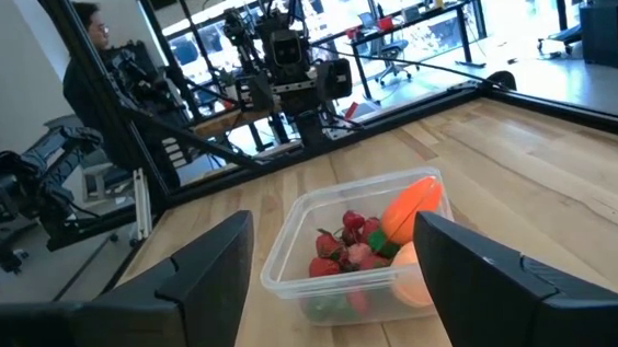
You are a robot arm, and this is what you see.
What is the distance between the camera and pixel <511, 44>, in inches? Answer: 154.0 in
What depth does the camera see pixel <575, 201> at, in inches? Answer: 14.5 in
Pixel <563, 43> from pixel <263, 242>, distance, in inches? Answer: 165.2 in
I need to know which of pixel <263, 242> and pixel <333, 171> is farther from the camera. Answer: pixel <333, 171>
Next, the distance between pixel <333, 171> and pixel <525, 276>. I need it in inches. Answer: 23.9 in
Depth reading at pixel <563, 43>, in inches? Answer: 137.6 in
